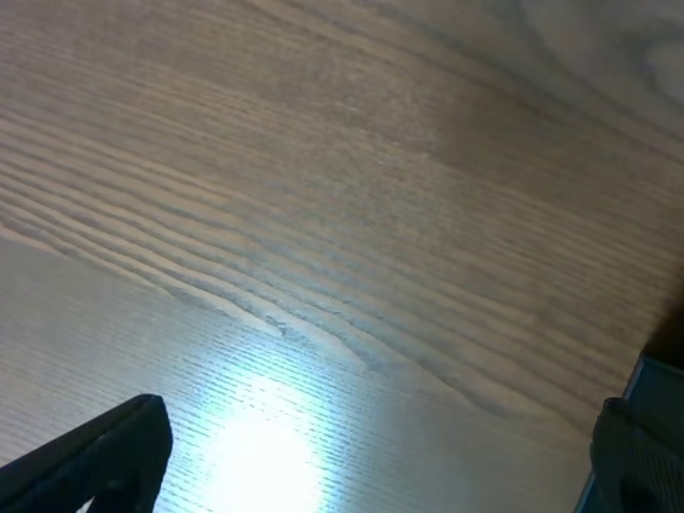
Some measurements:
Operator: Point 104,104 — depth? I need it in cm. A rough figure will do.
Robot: 32 cm
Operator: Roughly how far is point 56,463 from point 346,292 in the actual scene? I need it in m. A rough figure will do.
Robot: 0.24 m
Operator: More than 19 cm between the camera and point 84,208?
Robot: yes
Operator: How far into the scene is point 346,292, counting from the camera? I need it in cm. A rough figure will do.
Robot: 30 cm
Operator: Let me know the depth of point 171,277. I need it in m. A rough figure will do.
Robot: 0.32 m
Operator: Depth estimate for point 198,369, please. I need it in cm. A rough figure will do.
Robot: 32 cm
